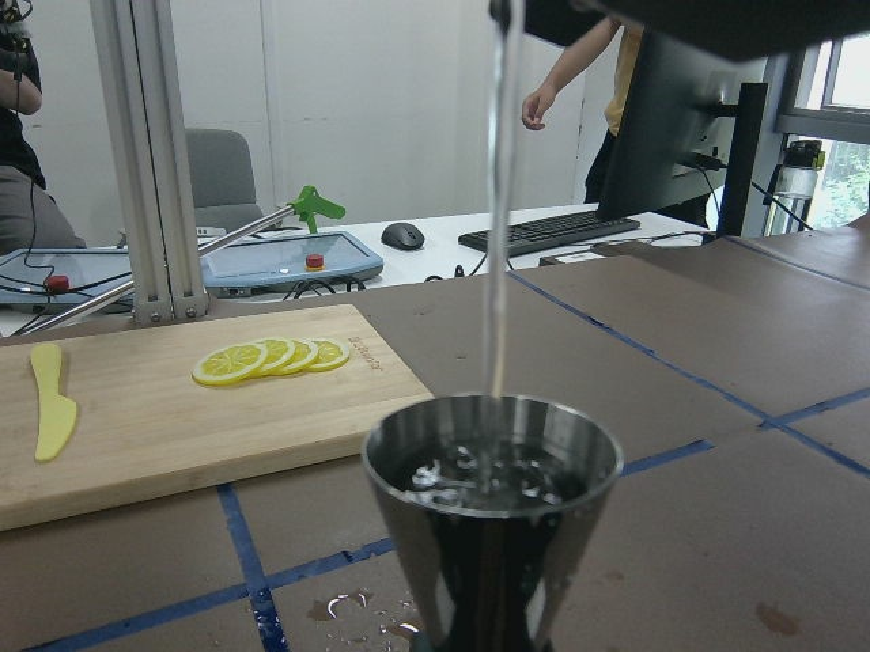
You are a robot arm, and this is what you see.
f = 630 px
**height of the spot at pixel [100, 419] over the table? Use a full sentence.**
The spot at pixel [100, 419] is 0.02 meters above the table.

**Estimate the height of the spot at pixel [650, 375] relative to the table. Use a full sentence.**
The spot at pixel [650, 375] is 0.00 meters above the table.

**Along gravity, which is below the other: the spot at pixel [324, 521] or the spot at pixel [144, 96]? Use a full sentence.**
Of the spot at pixel [324, 521] and the spot at pixel [144, 96], the spot at pixel [324, 521] is lower.

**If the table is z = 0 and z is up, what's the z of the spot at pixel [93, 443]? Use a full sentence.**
Measured up from the table, the spot at pixel [93, 443] is at 0.02 meters.

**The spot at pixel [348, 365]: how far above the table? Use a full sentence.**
Measured up from the table, the spot at pixel [348, 365] is at 0.02 meters.

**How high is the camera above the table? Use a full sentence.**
The lens's height over the table is 0.25 meters.

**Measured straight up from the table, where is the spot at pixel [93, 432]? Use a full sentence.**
Relative to the table, the height of the spot at pixel [93, 432] is 0.02 meters.

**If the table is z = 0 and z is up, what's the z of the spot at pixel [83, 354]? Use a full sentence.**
Relative to the table, the height of the spot at pixel [83, 354] is 0.02 meters.

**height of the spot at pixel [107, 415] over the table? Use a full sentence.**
The spot at pixel [107, 415] is 0.02 meters above the table.

